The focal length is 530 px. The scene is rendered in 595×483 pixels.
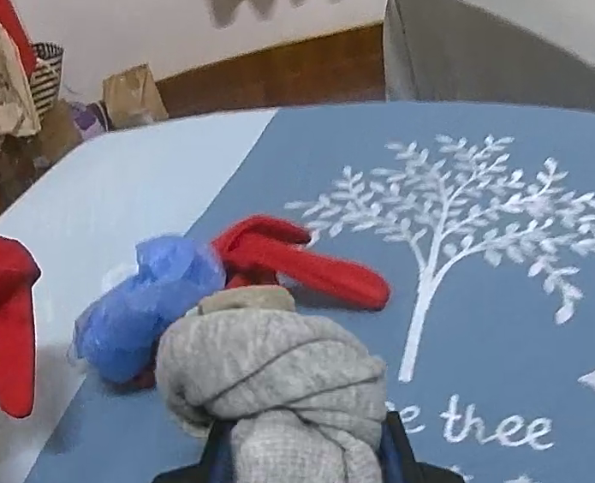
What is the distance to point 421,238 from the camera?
299 millimetres

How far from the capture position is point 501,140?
1.207 feet

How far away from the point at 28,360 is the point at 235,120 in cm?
35.4

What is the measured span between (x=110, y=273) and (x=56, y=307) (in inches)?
1.80

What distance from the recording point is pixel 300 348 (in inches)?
4.01

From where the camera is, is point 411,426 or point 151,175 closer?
point 411,426

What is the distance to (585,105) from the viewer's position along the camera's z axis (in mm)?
691

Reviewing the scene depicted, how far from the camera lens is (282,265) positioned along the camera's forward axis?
0.861ft

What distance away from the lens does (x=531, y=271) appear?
257 mm

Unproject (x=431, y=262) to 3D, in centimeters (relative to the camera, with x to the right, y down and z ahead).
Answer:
(7.3, 1.1, 28.0)

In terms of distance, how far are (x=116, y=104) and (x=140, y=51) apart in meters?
0.249

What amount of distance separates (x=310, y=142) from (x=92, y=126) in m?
1.836

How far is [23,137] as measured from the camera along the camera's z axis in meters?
1.389

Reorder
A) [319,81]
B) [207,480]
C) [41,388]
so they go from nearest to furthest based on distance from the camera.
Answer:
[207,480] → [41,388] → [319,81]

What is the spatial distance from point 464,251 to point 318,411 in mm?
205

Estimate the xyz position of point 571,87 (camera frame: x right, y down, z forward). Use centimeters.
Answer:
(42.2, -25.1, 71.7)

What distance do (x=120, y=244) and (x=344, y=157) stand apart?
181mm

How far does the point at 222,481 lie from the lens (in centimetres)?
8.9

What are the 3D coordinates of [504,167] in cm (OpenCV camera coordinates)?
(14.1, -5.3, 33.9)

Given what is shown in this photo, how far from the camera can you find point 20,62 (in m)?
1.314

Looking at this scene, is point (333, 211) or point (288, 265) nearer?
point (288, 265)

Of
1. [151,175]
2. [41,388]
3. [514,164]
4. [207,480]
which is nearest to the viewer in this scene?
[207,480]

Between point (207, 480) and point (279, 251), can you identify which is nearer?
point (207, 480)
